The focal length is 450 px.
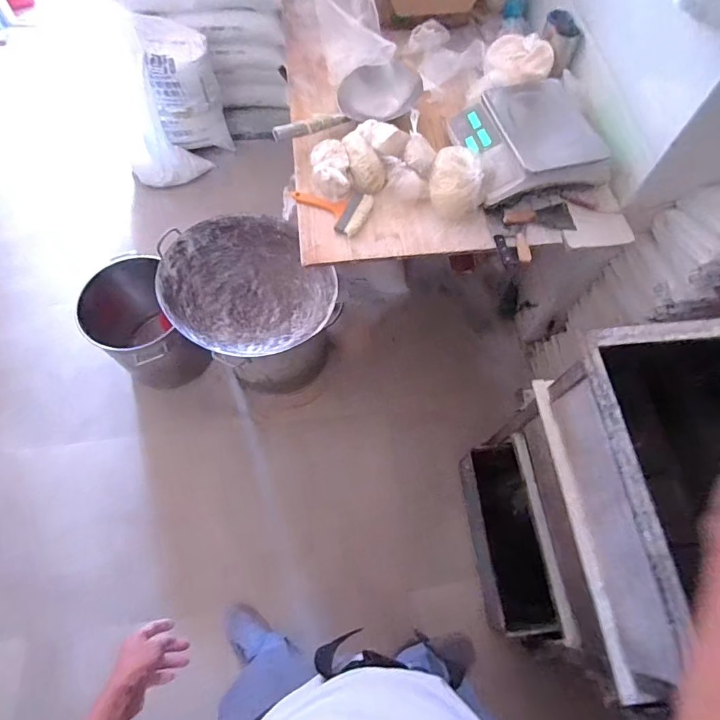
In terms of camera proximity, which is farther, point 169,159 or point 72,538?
point 169,159

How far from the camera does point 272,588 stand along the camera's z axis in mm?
1384

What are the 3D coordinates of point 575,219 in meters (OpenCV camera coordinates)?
(0.550, -0.359, 1.147)

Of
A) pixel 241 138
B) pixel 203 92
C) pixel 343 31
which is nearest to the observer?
pixel 343 31

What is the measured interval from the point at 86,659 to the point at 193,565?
2.179 feet

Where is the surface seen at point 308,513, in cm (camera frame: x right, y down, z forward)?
(-17.5, 52.2, 152.8)

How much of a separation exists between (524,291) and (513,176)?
0.655m

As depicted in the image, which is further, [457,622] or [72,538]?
[72,538]

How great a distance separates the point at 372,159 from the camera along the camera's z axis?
3.663 ft

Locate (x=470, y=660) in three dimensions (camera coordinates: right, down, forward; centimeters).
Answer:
(32.0, 87.4, 130.5)

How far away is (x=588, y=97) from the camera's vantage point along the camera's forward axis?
3.747ft

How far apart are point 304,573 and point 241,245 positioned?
107.1cm

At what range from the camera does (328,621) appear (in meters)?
1.334

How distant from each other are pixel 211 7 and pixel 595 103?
62.24 inches

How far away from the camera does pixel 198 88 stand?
1.870 metres

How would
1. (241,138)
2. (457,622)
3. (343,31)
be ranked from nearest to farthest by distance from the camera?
(343,31) < (457,622) < (241,138)

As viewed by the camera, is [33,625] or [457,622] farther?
[33,625]

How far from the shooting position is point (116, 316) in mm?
1492

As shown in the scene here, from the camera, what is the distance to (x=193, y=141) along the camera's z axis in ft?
6.532

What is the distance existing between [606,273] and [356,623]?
1276 millimetres

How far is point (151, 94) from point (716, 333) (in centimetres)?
207.4

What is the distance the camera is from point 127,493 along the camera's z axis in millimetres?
1787

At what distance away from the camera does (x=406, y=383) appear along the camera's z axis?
1.788m
